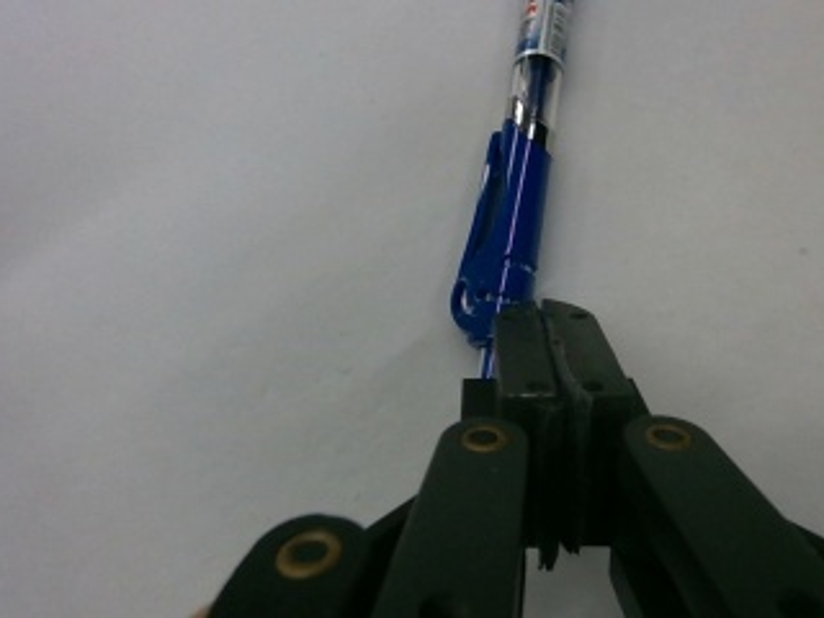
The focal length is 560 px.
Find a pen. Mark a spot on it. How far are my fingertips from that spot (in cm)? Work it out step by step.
Where the fingertips would meet: at (542, 346), depth ~ 11.4 cm
Pen: at (511, 225), depth ~ 10.3 cm
Ahead = object depth - fingertip depth = 10.3 - 11.4 = -1.1 cm
Right of the fingertips ~ -0.7 cm
Down from the fingertips ~ -2.3 cm
Distance = sqrt(ahead**2 + right**2 + down**2) = sqrt((-1.1)**2 + (-0.7)**2 + (-2.3)**2) = 2.6 cm
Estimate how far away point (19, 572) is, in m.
0.112
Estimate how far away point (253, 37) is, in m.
0.149
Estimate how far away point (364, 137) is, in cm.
13.6
